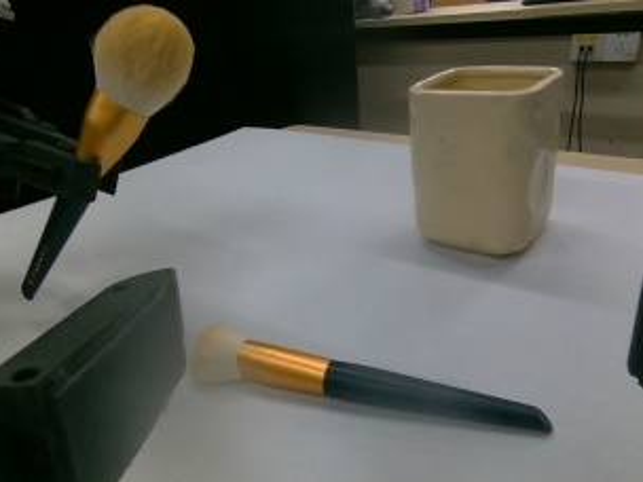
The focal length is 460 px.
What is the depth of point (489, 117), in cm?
25.8
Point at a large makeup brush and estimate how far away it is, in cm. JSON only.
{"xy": [144, 47], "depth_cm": 22.9}
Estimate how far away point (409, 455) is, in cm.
18.6
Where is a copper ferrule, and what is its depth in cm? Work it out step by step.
Location: (278, 366)
Edge pixels: (278, 385), (285, 349)
Size in pixels = √((285 − 278)² + (385 − 349)²) = 37 px
True size ≈ 1.7 cm
Depth = focal length × true size ÷ size in pixels = 460 × 1.7 ÷ 37 = 21.1 cm
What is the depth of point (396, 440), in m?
0.192
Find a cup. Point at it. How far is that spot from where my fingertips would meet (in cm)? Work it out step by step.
Where the fingertips would meet: at (399, 279), depth ≈ 11.2 cm
Cup: at (483, 108), depth ≈ 25.8 cm
Ahead = object depth − fingertip depth = 25.8 − 11.2 = 14.6 cm
Right of the fingertips ≈ 5.9 cm
Down from the fingertips ≈ -8.8 cm
Total distance = √(ahead² + right² + down²) = √(14.6² + 5.9² + (-8.8)²) = 18.0 cm
